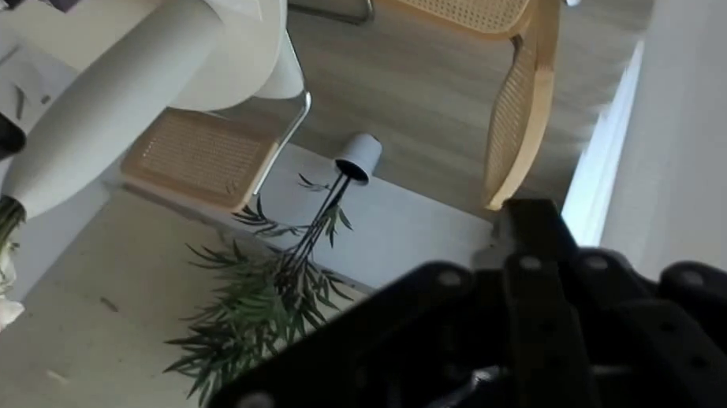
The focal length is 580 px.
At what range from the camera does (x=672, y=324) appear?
94 millimetres

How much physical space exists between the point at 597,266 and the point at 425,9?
1179mm

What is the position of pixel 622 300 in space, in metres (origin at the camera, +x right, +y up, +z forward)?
(0.049, -0.018, 0.106)

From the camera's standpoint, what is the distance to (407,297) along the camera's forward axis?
4.50 inches

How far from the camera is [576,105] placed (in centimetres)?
175.3

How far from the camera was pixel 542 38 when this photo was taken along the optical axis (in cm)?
65.1

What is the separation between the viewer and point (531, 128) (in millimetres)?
726

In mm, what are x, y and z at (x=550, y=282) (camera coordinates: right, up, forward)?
(38, -16, 116)

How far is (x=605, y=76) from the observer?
1.612m

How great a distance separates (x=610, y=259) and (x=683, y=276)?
0.015 meters

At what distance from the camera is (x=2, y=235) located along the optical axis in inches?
38.33

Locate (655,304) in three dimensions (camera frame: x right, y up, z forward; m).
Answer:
(0.052, -0.018, 0.100)

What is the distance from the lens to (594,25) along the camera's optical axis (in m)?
1.503

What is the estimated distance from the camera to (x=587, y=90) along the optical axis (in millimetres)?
1685
